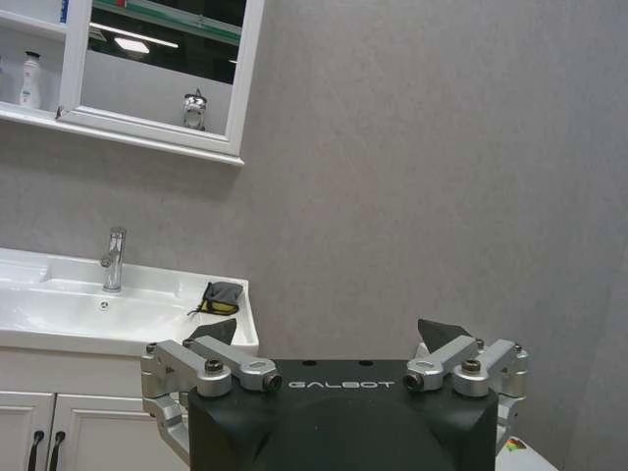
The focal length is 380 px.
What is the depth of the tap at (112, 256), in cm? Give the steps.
Real span: about 19.0 cm
Edges: (109, 292), (115, 226)
Span in pixels = sqrt((115 - 109)^2 + (292 - 226)^2) = 66 px
Distance = focal length * real span / span in pixels = 380 * 19.0 / 66 = 109.4 cm
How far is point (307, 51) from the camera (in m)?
1.137
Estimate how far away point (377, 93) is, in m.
1.195
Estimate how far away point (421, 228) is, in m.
1.296
